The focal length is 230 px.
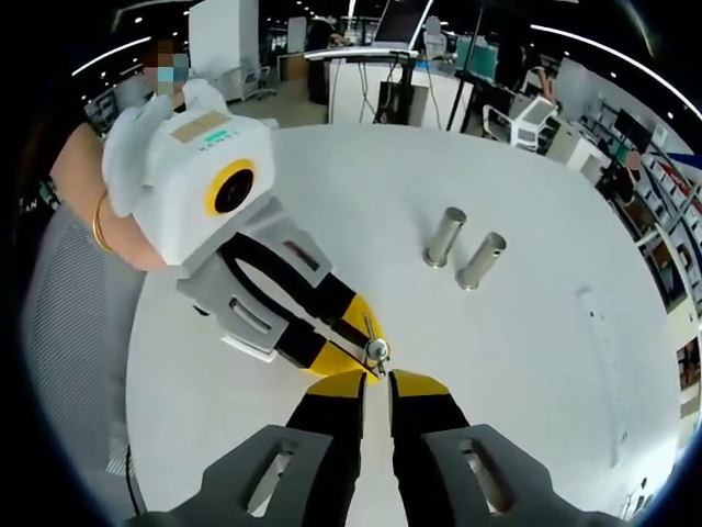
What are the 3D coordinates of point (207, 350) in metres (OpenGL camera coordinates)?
(-0.138, -0.073, -0.159)

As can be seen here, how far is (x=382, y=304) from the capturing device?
0.20m

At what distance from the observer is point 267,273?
0.14 meters

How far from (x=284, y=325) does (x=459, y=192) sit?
0.975ft

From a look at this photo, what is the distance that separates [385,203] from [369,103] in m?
1.72

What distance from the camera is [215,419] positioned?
0.13 metres

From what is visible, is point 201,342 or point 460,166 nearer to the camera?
point 201,342

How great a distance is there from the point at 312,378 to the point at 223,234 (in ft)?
0.40

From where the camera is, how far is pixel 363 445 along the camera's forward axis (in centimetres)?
13.2

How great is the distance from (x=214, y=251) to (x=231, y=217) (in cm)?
2.6

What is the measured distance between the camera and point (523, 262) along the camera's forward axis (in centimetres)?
24.3

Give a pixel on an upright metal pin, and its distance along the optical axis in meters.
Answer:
(375,349), 0.117 meters

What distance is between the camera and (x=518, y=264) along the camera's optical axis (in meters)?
0.24

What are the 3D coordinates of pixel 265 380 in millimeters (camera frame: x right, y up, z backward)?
(-78, -88, -154)

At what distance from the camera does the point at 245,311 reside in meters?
0.11

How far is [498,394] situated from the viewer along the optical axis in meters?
0.15

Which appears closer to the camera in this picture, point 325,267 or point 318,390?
point 318,390

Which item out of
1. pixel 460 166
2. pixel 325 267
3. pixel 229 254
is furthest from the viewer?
pixel 460 166
